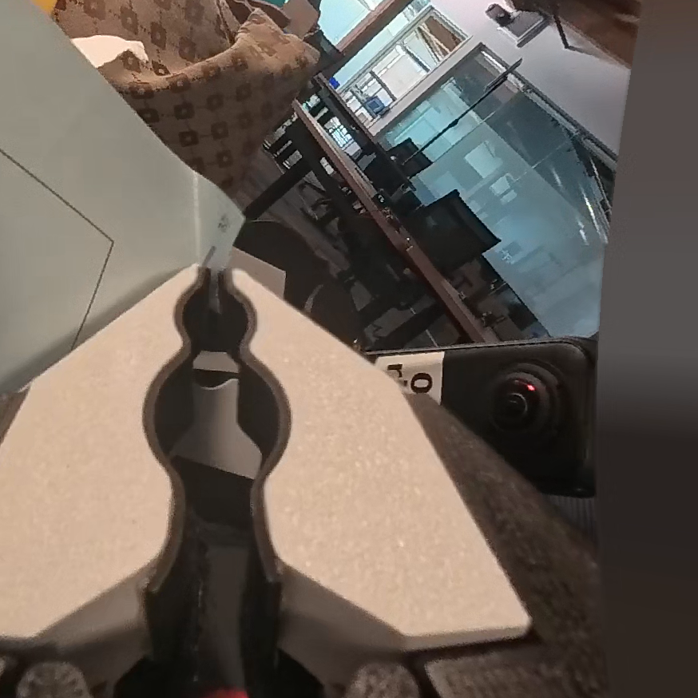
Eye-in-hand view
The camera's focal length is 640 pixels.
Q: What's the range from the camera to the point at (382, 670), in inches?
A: Around 2.5 in.
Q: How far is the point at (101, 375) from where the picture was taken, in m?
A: Around 0.094 m.
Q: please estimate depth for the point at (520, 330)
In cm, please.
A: Around 467.7 cm.
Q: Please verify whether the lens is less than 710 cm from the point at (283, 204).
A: Yes.
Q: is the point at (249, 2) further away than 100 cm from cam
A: No.
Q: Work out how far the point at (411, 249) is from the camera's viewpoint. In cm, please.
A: Around 269.4 cm.
